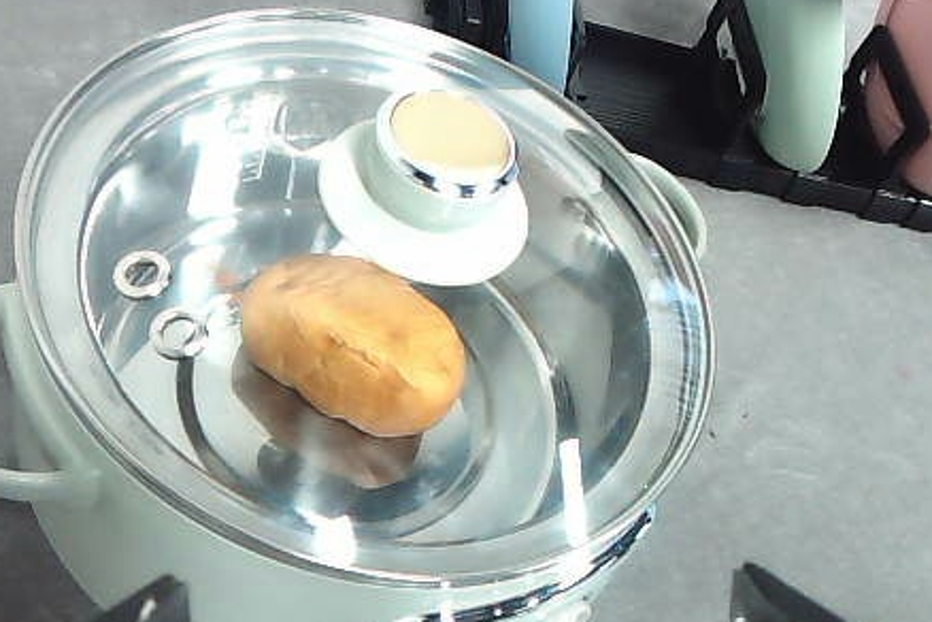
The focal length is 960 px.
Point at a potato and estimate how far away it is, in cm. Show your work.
Pixel: (341, 331)
Edges: (260, 274), (450, 407)
Apparent span = sqrt((450 - 260)^2 + (407 - 274)^2) = 232 px
Actual span: about 9.1 cm
Distance = focal length * actual span / apparent span = 960 * 9.1 / 232 = 37.7 cm
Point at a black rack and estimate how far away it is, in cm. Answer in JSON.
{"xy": [681, 103], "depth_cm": 67.6}
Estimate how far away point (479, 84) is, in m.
0.411
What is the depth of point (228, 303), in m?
0.398
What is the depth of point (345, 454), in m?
0.414
